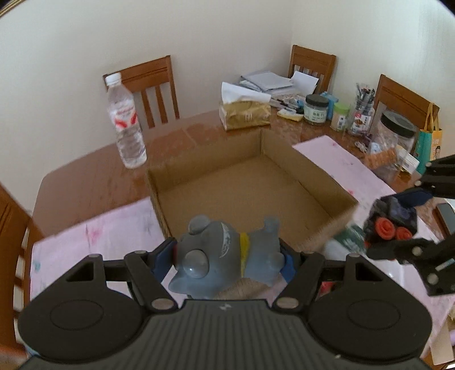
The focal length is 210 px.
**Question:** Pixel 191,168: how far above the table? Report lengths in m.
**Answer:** 0.039

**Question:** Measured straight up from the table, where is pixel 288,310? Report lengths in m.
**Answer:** 0.210

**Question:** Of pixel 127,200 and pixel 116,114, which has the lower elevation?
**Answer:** pixel 127,200

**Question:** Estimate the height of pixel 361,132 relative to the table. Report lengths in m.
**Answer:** 0.020

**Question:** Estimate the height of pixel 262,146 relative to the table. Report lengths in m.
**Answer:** 0.029

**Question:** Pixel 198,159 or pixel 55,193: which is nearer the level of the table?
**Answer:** pixel 55,193

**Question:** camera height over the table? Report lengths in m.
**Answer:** 0.277

